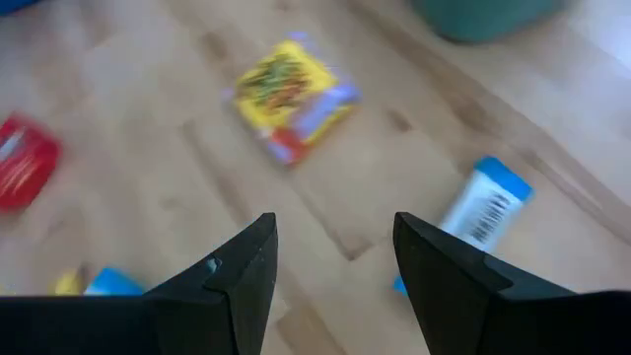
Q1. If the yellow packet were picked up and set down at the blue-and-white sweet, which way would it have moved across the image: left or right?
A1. Right.

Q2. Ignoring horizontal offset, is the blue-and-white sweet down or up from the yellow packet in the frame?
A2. Down.

